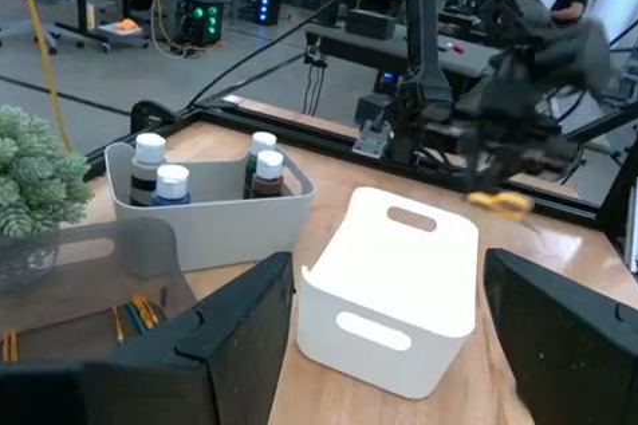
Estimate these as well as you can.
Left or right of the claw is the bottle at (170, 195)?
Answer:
Left
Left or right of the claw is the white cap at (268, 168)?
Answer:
Left
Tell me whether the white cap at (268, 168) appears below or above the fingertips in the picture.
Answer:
Above
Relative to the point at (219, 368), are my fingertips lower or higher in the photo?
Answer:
Higher
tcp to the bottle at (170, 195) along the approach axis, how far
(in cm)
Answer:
26.0 cm
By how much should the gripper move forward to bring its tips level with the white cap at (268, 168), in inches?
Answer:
13.3 in
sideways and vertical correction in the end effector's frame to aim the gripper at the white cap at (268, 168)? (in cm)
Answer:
Left 9.1 cm, then down 8.0 cm
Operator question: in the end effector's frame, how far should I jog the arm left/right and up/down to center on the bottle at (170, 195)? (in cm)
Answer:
Left 16.5 cm, then down 8.1 cm
